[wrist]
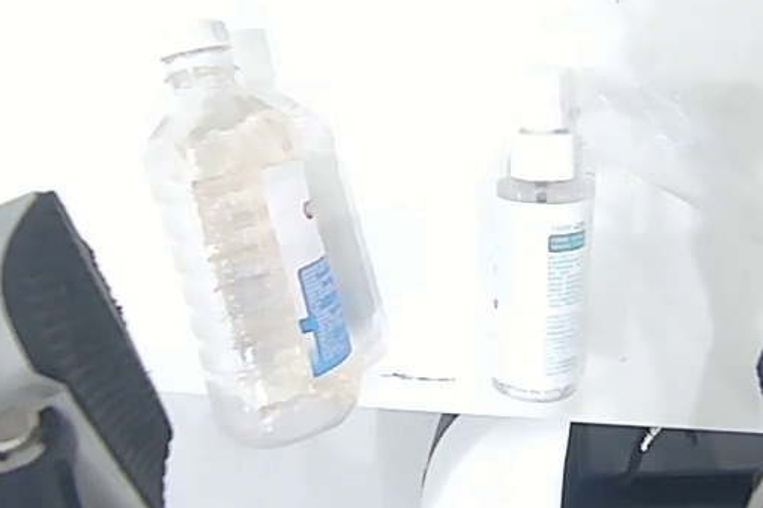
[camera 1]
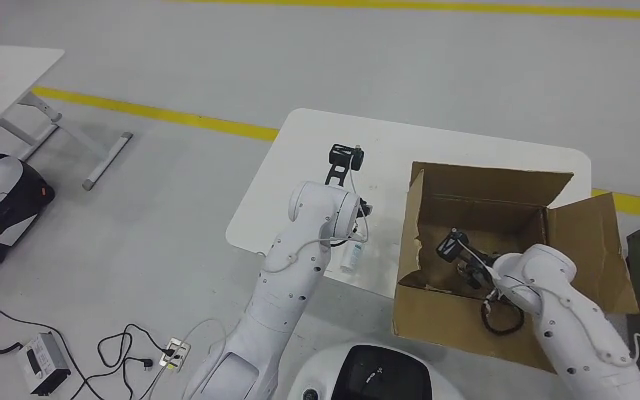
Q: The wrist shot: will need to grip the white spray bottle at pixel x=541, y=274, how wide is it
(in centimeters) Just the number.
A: 4.2
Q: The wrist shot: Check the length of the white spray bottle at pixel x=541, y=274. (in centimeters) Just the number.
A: 14.1
